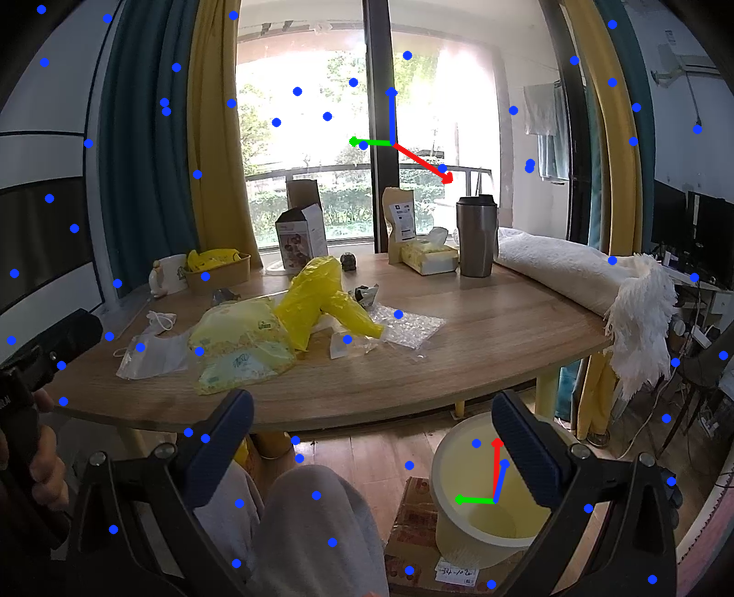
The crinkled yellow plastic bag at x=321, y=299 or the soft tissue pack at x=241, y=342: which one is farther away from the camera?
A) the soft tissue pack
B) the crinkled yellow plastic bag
B
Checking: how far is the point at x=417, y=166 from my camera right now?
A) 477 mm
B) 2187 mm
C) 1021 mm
B
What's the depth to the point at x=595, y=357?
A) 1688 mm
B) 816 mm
B
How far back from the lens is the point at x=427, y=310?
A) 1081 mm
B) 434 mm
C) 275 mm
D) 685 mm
B
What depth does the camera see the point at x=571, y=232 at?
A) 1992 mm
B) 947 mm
B
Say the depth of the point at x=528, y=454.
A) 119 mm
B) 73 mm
B
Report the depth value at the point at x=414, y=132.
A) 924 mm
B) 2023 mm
B
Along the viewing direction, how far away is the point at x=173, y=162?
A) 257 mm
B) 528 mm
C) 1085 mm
B
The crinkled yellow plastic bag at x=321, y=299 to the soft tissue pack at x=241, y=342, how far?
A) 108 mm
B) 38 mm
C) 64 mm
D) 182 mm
A
